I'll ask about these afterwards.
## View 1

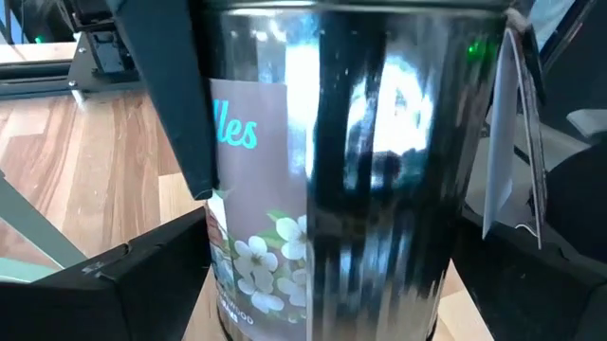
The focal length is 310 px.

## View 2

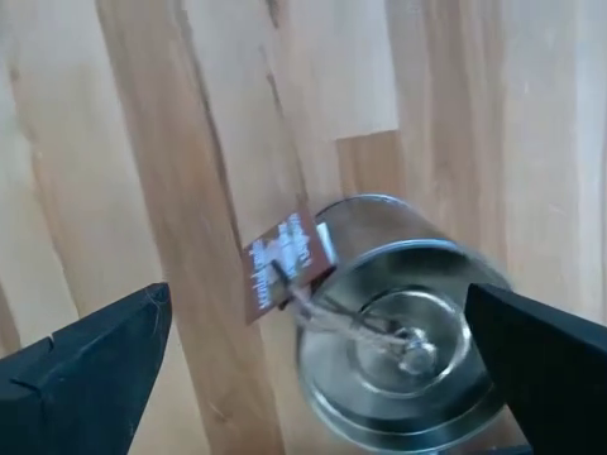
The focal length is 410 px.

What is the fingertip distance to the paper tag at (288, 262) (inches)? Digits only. 1.3
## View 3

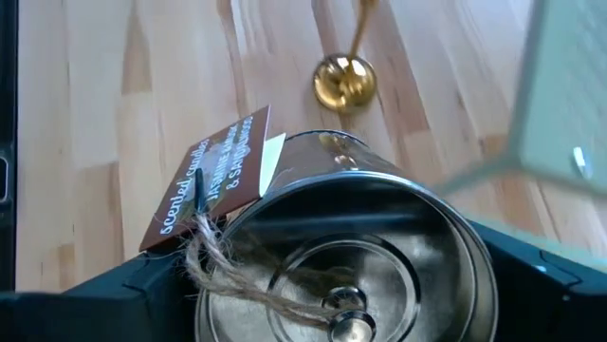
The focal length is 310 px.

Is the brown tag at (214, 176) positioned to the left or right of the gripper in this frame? left
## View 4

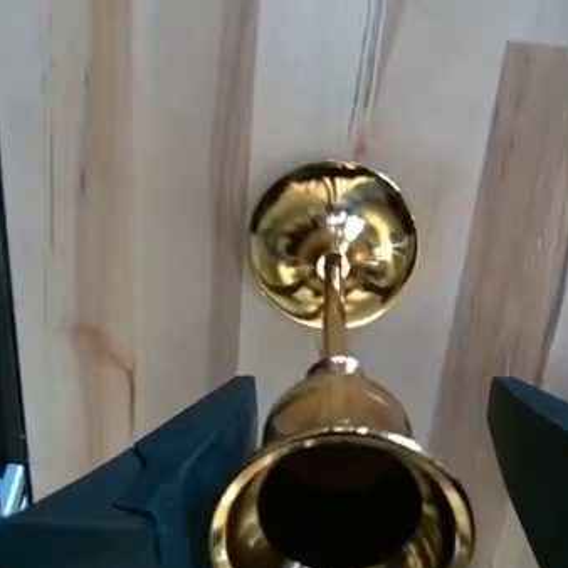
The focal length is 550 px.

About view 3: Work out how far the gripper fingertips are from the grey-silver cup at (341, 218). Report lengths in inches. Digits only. 1.4
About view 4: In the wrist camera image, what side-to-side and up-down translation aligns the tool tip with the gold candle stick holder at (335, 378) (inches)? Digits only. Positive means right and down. [-0.4, -0.7]
